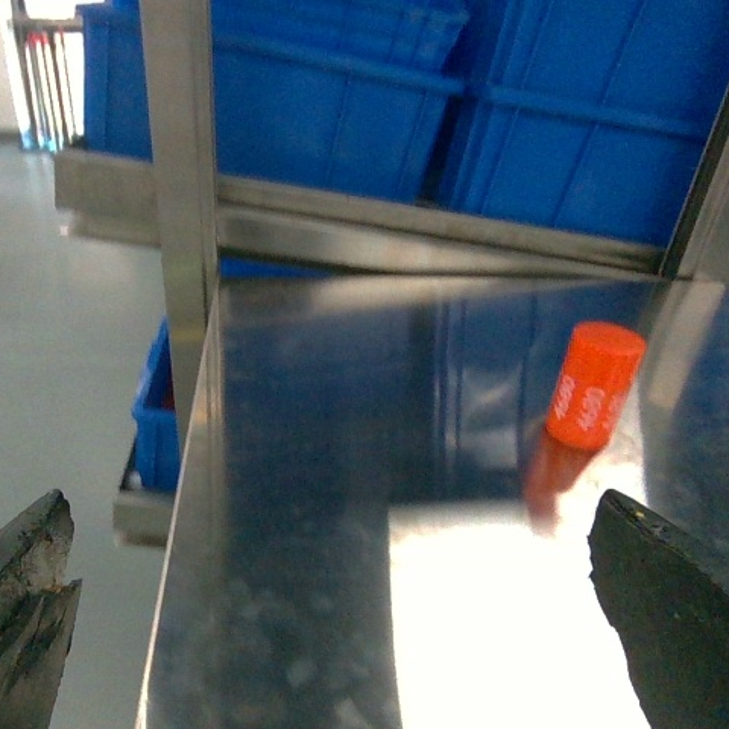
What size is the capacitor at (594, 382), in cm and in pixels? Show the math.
Real size ≈ 9.3 cm
Opposite edges: (573, 446), (614, 324)
Apparent size = √((614 − 573)² + (446 − 324)²) = 129 px
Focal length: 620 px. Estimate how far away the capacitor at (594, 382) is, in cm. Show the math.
Depth = focal length × real size / apparent size = 620 × 9.3 / 129 = 44.7 cm
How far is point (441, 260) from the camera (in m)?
0.749
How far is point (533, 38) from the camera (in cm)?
68.3
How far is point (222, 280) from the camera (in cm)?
72.4
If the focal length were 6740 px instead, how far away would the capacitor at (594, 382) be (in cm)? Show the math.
Depth = focal length × real size / apparent size = 6740 × 9.3 / 129 = 485.9 cm
